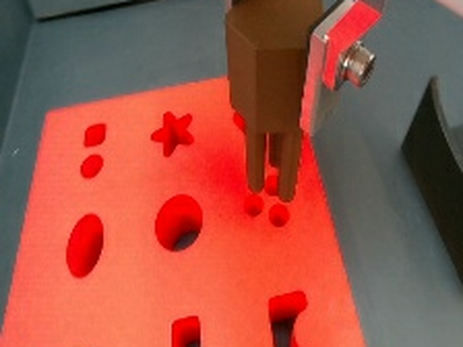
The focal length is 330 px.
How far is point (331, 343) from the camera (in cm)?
20.3
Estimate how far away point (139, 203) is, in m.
0.250
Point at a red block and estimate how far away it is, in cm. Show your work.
Position in the image: (156, 275)
Edge pixels: (21, 242), (335, 242)
Span in pixels = 335 - 21 = 314 px
Real span ~ 23.0 cm
Depth = focal length * real span / span in pixels = 330 * 23.0 / 314 = 24.2 cm
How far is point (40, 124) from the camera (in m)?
0.351
